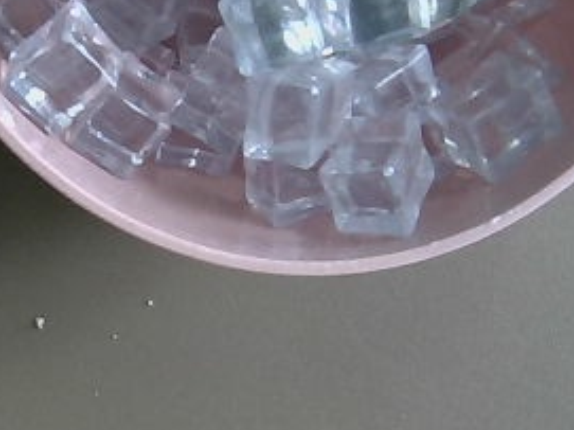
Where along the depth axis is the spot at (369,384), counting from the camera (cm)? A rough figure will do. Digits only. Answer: 34
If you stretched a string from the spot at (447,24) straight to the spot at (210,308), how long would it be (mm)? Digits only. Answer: 116
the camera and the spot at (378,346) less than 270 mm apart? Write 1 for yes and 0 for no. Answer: 0
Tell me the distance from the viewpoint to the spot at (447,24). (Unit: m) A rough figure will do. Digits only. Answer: 0.28
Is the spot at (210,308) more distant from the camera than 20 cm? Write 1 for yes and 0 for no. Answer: 1
